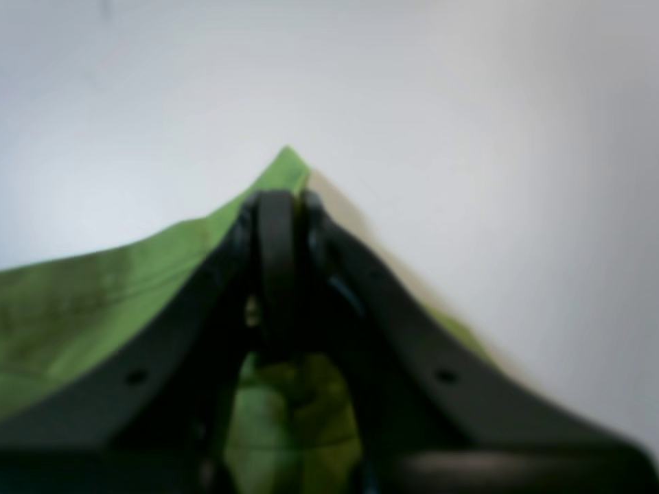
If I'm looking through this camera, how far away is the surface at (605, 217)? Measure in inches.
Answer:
The surface at (605, 217) appears at a camera distance of 5.3 inches.
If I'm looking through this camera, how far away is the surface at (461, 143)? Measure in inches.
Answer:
The surface at (461, 143) appears at a camera distance of 5.7 inches.
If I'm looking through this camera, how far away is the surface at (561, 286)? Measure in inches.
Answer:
The surface at (561, 286) appears at a camera distance of 5.0 inches.
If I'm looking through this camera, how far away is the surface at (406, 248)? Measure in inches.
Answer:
The surface at (406, 248) appears at a camera distance of 5.2 inches.
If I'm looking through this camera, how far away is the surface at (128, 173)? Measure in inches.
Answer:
The surface at (128, 173) appears at a camera distance of 5.5 inches.
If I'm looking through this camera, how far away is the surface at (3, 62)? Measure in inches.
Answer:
The surface at (3, 62) appears at a camera distance of 6.1 inches.
